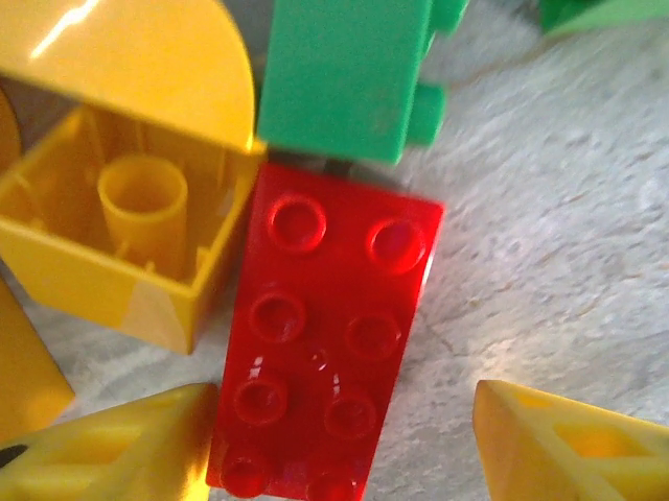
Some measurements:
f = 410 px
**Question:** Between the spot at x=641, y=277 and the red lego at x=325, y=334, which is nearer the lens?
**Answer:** The red lego at x=325, y=334

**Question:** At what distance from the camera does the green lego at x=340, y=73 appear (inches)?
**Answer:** About 2.0 inches

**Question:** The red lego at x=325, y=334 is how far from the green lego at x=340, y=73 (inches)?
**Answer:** About 1.6 inches

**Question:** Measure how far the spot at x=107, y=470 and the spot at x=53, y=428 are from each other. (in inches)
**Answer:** About 0.8 inches

